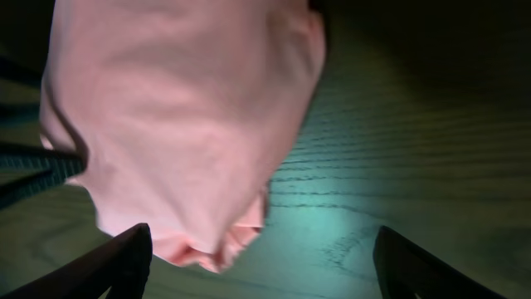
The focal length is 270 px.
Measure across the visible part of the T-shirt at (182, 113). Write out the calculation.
True span ~ 16.4 cm
Edge pixels: (44, 69), (290, 148)
Span in the image = sqrt((290 - 44)**2 + (148 - 69)**2) = 258 px
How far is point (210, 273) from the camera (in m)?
0.231
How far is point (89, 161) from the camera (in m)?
0.174
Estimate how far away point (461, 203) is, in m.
0.155
